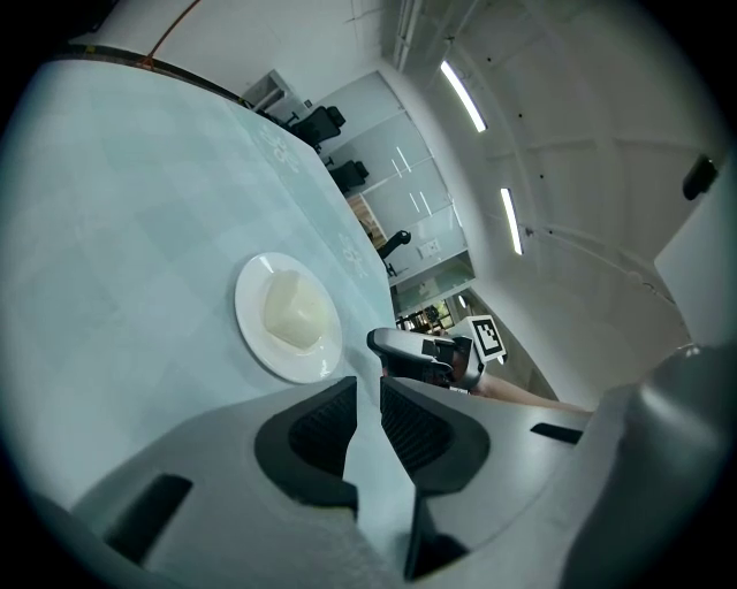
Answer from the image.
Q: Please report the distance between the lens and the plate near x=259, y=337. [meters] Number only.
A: 0.134
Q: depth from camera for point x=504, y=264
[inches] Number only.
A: 151.8
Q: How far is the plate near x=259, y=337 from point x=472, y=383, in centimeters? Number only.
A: 25.8
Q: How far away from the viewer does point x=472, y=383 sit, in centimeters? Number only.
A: 19.8
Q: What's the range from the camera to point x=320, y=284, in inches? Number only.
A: 10.5
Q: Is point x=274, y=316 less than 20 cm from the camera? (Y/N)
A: Y
